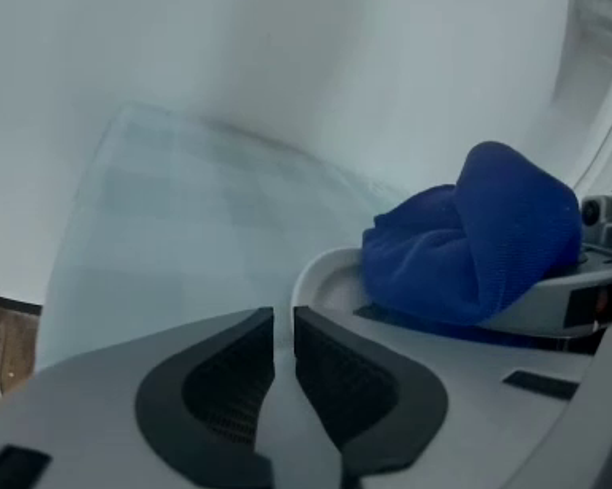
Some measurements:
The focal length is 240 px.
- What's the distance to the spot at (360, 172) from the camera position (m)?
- 0.572 m
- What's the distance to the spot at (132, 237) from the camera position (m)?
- 0.142 m
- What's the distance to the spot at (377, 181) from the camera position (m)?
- 0.618 m
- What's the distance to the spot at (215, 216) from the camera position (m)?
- 0.202 m
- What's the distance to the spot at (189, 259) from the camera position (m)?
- 0.162 m
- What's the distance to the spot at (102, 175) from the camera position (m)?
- 0.153 m
